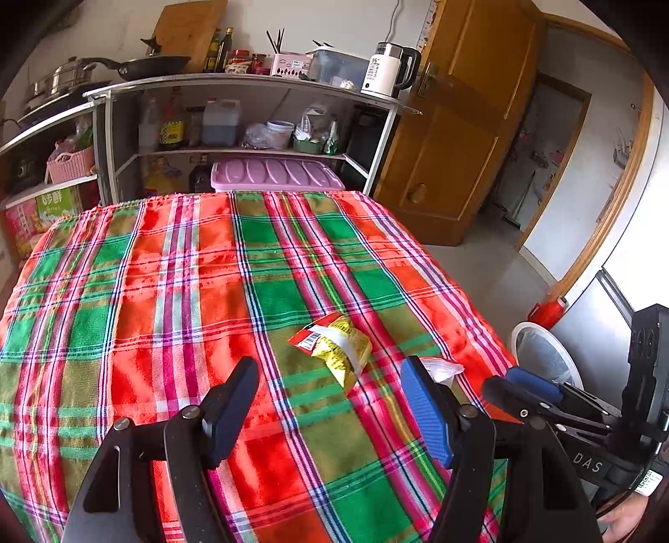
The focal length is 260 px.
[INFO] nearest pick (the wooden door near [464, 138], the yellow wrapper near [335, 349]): the yellow wrapper
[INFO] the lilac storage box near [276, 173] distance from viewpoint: 95 centimetres
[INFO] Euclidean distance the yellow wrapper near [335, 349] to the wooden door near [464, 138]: 137 centimetres
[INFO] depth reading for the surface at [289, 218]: 34 centimetres
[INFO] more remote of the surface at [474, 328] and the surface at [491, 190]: the surface at [491, 190]
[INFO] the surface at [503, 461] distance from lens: 15 centimetres
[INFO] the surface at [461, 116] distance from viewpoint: 92 centimetres
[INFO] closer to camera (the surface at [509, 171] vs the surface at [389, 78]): the surface at [389, 78]
